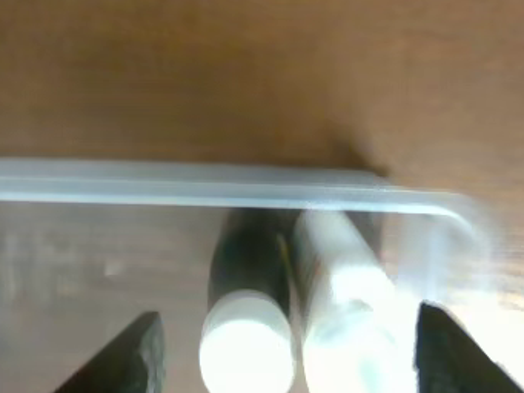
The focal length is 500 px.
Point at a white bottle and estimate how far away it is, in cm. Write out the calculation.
Position in the image: (358, 356)
Endpoints: (305, 328), (393, 317)
Size in pixels = sqrt((393 - 305)^2 + (328 - 317)^2) = 89 px
True size: about 3.0 cm
Distance from the camera = focal length * true size / size in pixels = 500 * 3.0 / 89 = 16.9 cm
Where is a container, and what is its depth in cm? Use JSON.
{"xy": [37, 249], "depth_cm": 27.0}
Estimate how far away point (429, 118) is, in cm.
26.4
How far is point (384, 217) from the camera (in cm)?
27.2
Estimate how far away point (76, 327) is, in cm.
27.8
